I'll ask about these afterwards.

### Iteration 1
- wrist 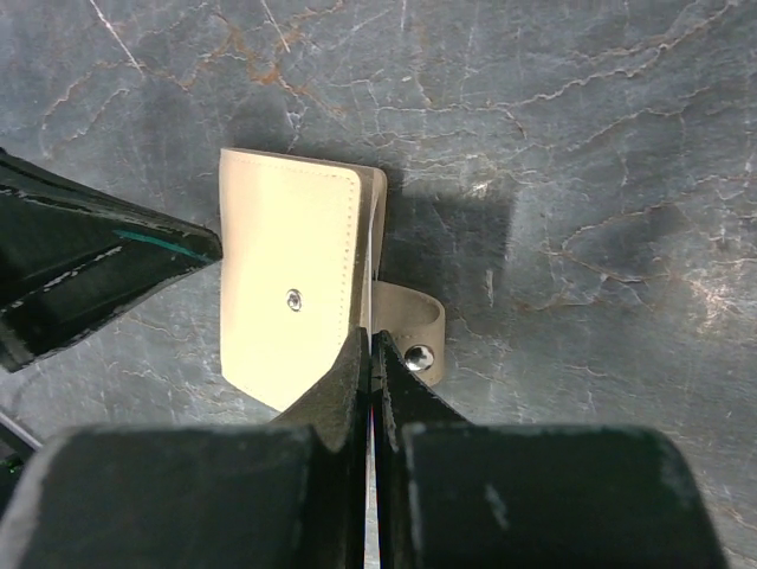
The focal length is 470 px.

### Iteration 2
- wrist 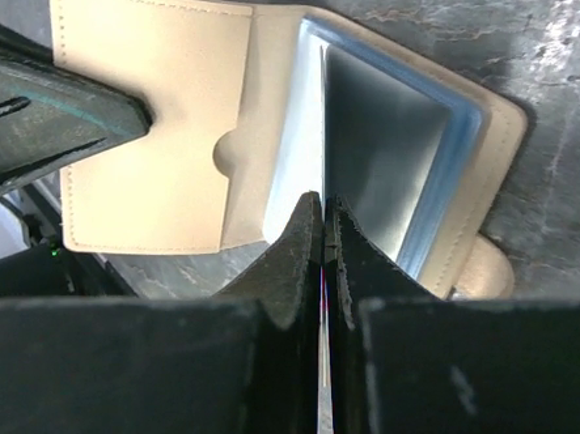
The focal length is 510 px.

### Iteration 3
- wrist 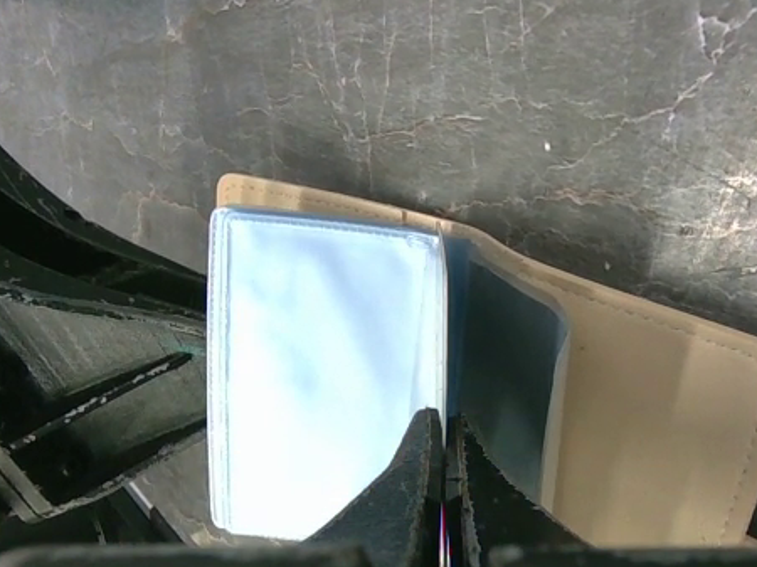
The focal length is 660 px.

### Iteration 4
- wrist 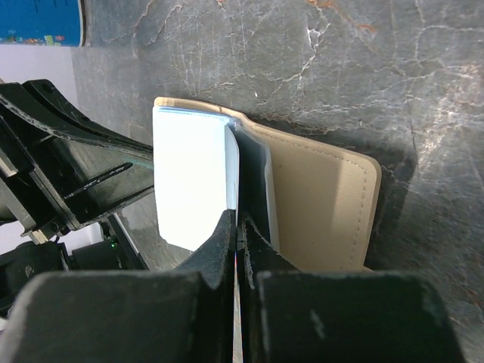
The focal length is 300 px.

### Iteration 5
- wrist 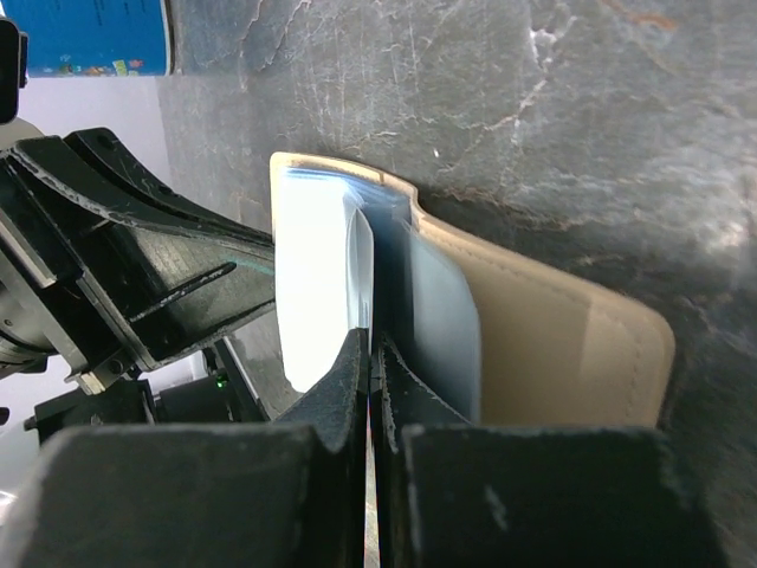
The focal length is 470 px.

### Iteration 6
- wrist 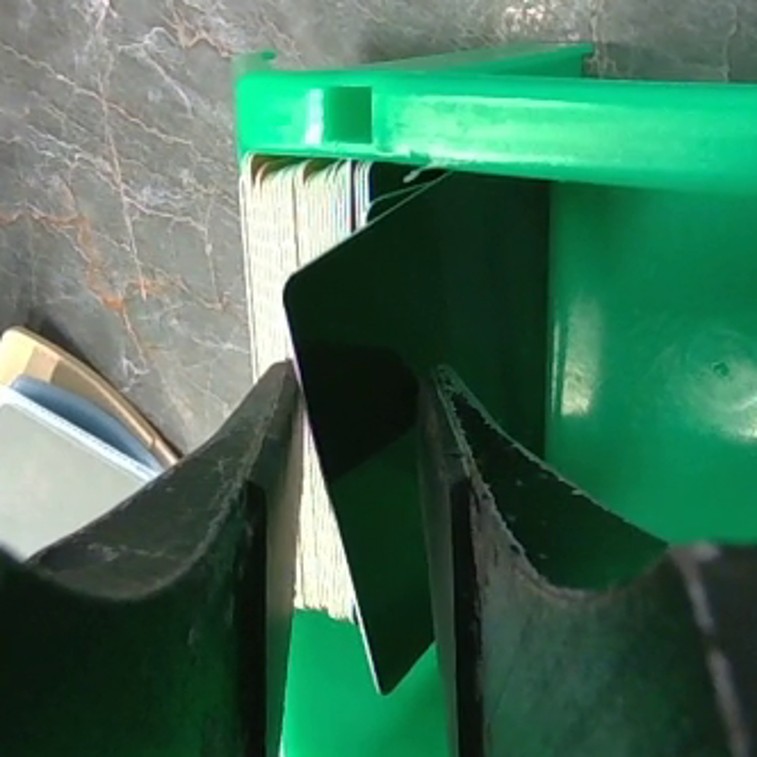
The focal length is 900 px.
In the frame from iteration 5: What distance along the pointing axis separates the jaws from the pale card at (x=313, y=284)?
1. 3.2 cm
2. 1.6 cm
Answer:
1. 3.2 cm
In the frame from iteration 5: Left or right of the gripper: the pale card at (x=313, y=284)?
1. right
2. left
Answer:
2. left
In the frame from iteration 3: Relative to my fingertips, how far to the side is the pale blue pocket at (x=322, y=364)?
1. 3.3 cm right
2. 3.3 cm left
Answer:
2. 3.3 cm left
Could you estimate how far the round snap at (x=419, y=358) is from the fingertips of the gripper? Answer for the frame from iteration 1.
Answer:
2.1 cm.
